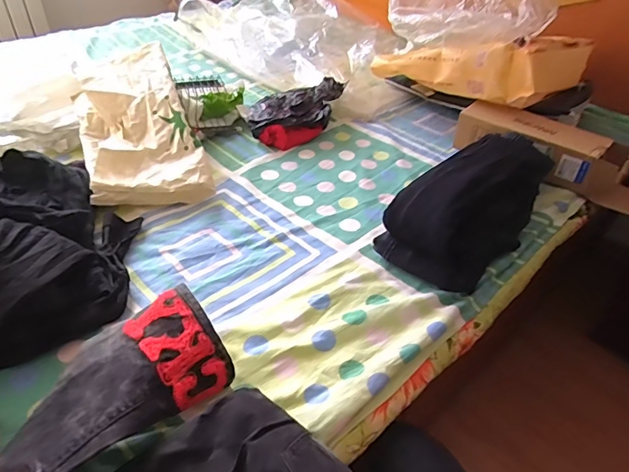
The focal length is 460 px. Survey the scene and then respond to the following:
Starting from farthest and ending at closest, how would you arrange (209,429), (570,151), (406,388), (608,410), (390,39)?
1. (390,39)
2. (608,410)
3. (570,151)
4. (406,388)
5. (209,429)

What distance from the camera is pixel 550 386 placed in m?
1.13

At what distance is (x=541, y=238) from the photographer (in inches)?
32.85

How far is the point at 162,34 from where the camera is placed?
1.53 meters

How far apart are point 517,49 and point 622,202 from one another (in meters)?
0.36

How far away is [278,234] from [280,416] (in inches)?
14.83

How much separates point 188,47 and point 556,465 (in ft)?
4.87

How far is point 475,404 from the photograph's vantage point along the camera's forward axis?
1086 mm

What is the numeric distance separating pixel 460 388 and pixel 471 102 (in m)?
0.67

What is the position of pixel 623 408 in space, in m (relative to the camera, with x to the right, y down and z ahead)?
(0.713, 0.397, 1.080)

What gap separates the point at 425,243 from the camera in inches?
26.72

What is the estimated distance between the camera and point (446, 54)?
1.01m

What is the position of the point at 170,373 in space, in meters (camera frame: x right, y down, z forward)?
(-0.155, 0.148, 0.501)

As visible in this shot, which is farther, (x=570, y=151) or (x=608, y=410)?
(x=608, y=410)

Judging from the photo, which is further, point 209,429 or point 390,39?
point 390,39

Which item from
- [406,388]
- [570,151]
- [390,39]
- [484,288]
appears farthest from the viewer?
[390,39]

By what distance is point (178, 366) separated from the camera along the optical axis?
509 mm

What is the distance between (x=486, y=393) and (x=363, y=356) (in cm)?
63.9

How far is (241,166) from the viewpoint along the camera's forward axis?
95.1 centimetres

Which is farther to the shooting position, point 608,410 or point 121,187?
point 608,410

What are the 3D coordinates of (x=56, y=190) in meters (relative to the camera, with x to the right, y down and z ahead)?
(-0.409, -0.072, 0.725)

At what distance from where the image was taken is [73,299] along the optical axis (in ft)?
1.97

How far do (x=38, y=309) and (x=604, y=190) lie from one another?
3.183ft
